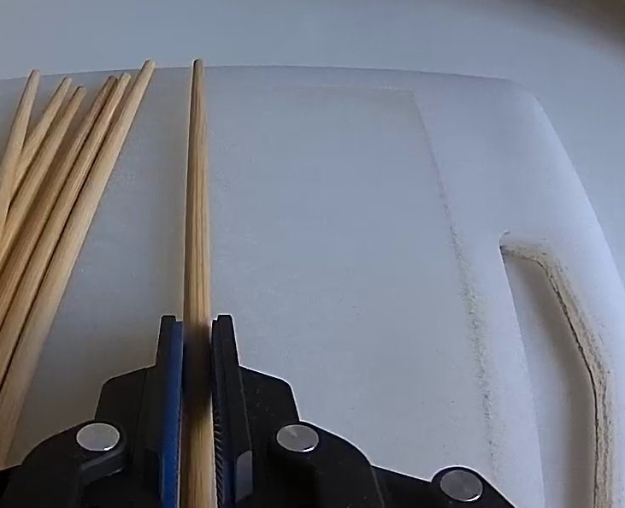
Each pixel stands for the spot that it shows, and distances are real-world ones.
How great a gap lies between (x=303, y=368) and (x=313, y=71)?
12.9cm

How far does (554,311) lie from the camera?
0.490ft

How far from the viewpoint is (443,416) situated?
12.8cm

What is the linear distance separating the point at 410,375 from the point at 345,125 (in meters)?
0.097

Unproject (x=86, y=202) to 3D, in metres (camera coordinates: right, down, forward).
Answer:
(-0.070, -0.016, 0.154)

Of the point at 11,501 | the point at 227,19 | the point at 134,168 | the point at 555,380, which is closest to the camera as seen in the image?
the point at 11,501

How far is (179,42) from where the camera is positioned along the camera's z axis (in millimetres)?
235

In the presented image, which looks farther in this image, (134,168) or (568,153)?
(568,153)

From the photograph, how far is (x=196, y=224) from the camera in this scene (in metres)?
0.151

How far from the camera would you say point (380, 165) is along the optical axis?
177 millimetres

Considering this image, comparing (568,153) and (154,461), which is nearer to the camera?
(154,461)

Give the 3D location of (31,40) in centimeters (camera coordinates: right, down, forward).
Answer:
(-14.8, -11.6, 23.8)

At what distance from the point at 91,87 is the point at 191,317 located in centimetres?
11.6

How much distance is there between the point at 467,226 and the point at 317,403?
76 millimetres

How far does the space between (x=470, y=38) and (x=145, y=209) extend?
0.194 meters

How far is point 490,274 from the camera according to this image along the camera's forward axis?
0.154 meters

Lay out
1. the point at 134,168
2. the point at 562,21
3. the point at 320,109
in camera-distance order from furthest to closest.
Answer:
the point at 562,21 > the point at 320,109 > the point at 134,168

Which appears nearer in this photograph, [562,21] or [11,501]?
[11,501]

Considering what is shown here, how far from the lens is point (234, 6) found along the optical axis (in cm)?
26.0

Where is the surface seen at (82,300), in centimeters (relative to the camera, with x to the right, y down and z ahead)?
(-6.4, 1.4, 13.7)

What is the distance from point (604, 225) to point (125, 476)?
186 mm

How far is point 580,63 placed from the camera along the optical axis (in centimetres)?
25.2

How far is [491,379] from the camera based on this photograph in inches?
5.29
